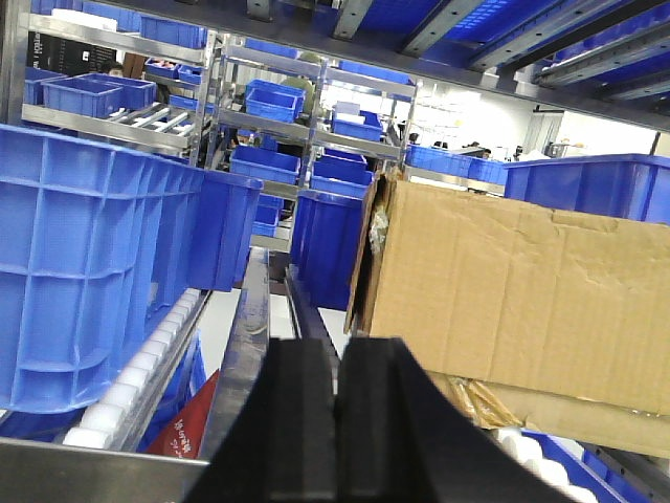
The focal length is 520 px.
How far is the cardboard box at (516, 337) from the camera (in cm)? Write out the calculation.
Actual size: about 17.3 cm
Opposite edges: (504, 410), (538, 207)
Apparent size = sqrt((538 - 504)^2 + (410 - 207)^2) = 206 px
Depth = focal length * actual size / apparent size = 520 * 17.3 / 206 = 43.7 cm
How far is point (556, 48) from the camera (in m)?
0.932
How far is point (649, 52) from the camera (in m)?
0.824
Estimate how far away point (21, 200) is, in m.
0.284
